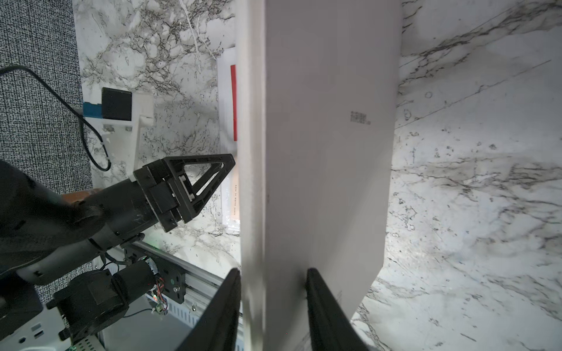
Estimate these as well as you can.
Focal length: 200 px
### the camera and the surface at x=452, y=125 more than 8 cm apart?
Yes

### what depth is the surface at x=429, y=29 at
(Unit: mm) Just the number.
183

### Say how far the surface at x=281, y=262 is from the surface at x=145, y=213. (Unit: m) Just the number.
0.185

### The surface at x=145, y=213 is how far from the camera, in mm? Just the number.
203

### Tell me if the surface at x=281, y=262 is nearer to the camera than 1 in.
No

